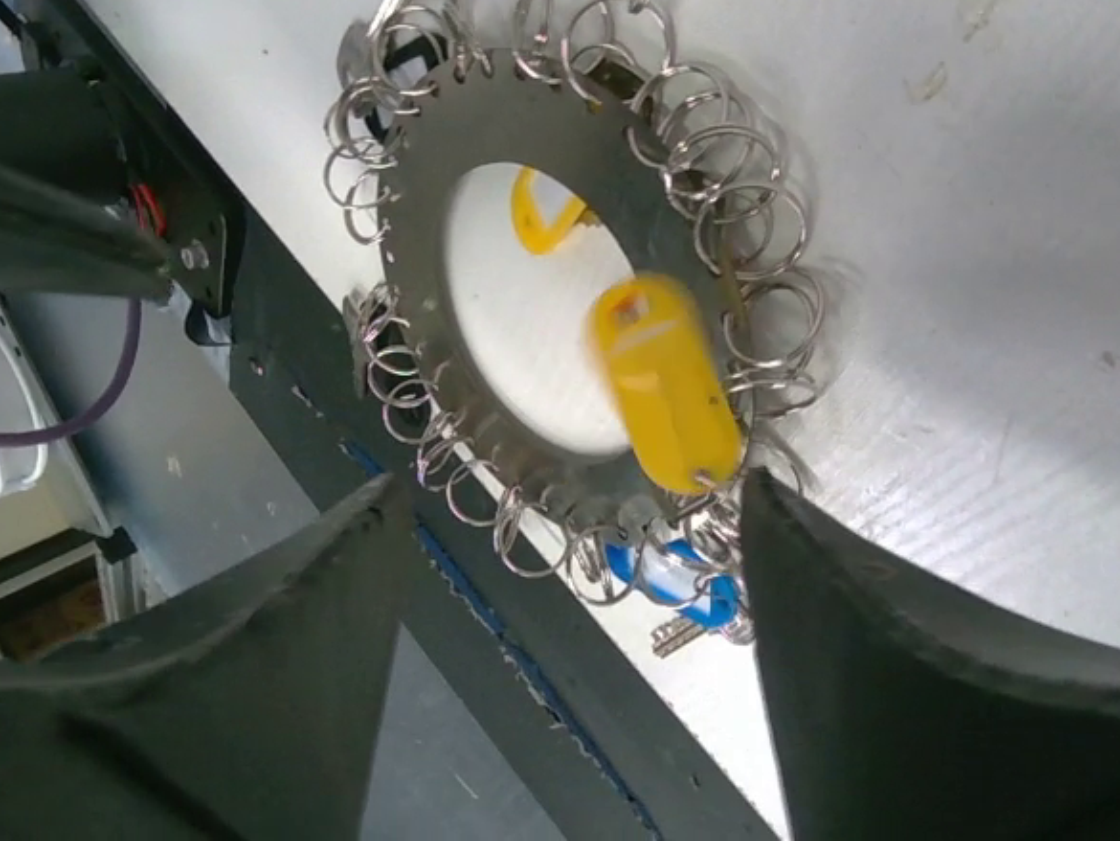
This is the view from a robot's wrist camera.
Longest visible extent of the yellow key at (649, 343) in cm? 5.1 cm
The yellow key at (649, 343) width in cm? 2.4 cm
